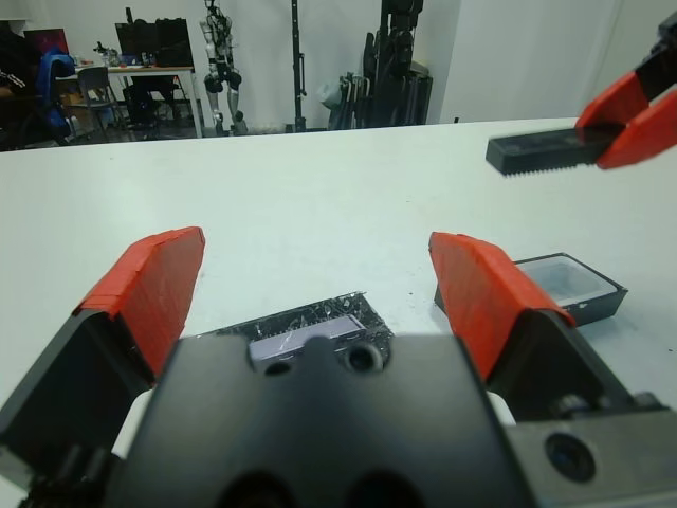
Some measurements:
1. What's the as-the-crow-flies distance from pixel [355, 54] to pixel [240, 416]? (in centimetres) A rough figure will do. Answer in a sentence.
In the real scene, pixel [355, 54] and pixel [240, 416] are separated by 317 cm, point to point.
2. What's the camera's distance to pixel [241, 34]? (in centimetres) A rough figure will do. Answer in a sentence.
The scene depth at pixel [241, 34] is 255 cm.
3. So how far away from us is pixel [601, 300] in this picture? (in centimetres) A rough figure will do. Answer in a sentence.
In this image, the depth of pixel [601, 300] is roughly 20 cm.
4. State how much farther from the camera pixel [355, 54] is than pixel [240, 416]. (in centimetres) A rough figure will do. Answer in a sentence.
The depth gap between pixel [240, 416] and the farther pixel [355, 54] is 260 cm.
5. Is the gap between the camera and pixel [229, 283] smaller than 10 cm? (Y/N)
N
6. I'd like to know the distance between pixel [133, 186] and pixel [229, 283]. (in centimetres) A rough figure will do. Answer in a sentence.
Pixel [133, 186] and pixel [229, 283] sit about 25 cm from each other.
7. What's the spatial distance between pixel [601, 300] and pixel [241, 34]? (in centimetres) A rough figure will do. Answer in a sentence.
Measured point to point, pixel [601, 300] and pixel [241, 34] are 312 cm apart.
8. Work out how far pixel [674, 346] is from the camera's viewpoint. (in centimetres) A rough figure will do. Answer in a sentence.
In this image, the depth of pixel [674, 346] is roughly 20 cm.
